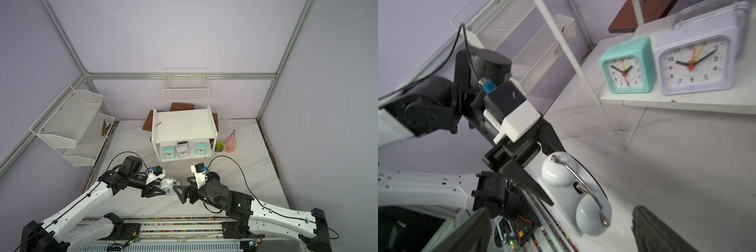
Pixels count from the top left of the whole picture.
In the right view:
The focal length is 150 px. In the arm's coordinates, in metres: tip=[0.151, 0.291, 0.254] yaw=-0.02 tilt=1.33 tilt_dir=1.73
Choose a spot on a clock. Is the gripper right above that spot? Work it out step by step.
Clock: at (571, 191)
Where the gripper would land: (601, 237)
Error right in the picture ~ -0.017 m
Error up in the picture ~ 0.036 m
Picture right, in the arm's axes = (cos(yaw), sin(yaw)) = (cos(-0.02), sin(-0.02)) = (1.000, -0.020)
Picture up, in the arm's axes = (-sin(yaw), cos(yaw)) = (0.020, 1.000)
Move = error right * picture right + error up * picture up = -0.017 * (1.000, -0.020) + 0.036 * (0.020, 1.000) = (-0.016, 0.036) m
Goal = tip + move = (0.151, 0.291) + (-0.016, 0.036) = (0.135, 0.327) m
Length of the move = sqrt((-0.016)**2 + 0.036**2) = 0.039 m
Lined up (within 0.02 m)? 0.039 >= 0.02, so no
